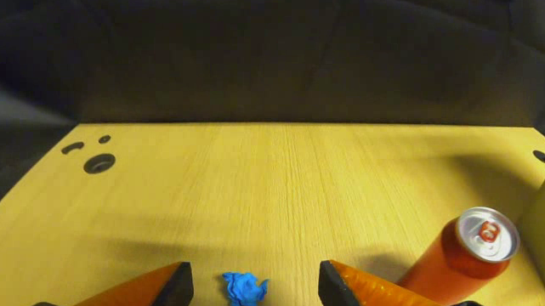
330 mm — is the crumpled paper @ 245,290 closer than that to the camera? Yes
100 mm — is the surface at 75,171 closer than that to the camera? No
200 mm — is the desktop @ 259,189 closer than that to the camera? No
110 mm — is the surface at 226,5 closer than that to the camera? No
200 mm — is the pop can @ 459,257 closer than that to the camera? Yes
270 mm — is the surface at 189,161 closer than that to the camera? No
